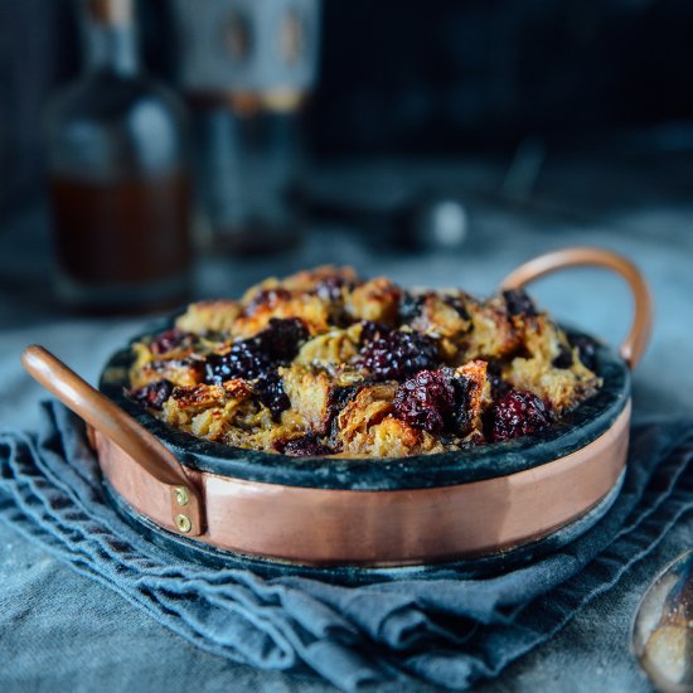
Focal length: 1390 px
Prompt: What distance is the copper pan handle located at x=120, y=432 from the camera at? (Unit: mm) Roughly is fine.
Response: 404

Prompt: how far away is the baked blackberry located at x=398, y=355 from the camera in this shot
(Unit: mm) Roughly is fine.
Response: 452

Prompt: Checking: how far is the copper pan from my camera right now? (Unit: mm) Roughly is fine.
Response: 400

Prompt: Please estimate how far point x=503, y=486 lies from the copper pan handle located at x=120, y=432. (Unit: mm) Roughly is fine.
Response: 114

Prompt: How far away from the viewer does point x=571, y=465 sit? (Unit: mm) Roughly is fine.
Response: 426

